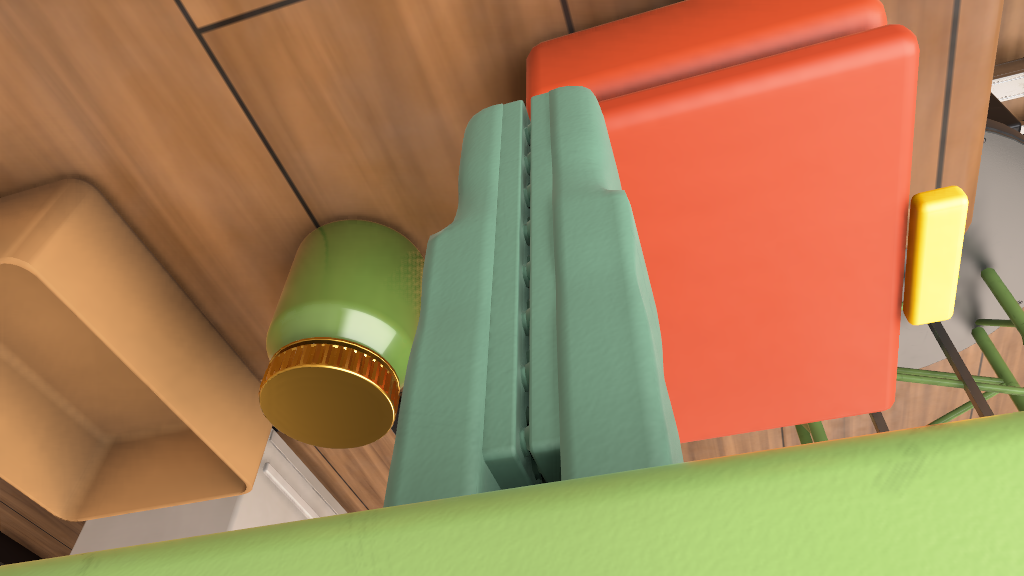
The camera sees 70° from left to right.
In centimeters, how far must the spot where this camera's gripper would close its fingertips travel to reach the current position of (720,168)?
11.2

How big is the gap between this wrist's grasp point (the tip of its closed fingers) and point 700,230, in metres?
0.127

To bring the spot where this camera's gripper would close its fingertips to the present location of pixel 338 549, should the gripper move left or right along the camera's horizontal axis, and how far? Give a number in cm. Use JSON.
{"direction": "left", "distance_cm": 1.9}

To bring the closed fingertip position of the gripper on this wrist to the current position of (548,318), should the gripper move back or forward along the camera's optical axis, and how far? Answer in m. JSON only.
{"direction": "back", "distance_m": 0.060}

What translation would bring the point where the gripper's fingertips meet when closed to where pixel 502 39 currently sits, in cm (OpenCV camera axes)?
(-1.0, -6.0, 14.2)

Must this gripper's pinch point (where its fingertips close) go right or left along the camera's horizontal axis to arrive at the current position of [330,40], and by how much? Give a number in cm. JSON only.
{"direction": "left", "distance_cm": 7.7}

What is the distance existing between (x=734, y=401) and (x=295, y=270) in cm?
20.3

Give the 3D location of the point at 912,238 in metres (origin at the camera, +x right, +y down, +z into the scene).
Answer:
(0.139, -0.017, 0.252)

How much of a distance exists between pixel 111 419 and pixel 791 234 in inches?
16.24

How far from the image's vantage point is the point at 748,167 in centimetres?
23.4

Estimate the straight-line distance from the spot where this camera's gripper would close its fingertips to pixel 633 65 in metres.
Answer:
0.114

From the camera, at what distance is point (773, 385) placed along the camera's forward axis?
308mm

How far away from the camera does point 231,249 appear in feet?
1.178

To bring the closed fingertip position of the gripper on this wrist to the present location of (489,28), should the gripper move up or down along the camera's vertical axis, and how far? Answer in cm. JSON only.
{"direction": "up", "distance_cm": 6.3}

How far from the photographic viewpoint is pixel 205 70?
0.966ft

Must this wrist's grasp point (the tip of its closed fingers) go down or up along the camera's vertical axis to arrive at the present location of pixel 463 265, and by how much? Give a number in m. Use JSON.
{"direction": "down", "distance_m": 0.034}

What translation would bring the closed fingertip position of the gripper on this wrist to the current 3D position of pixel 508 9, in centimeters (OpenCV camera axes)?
(-0.7, -6.9, 13.4)

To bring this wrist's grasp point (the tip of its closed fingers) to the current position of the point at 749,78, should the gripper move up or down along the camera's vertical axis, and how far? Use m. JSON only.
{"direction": "up", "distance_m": 0.026}

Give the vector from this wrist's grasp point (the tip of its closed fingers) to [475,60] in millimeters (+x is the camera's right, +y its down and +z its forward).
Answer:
(-21, -54, 148)

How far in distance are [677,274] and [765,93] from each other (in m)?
0.074
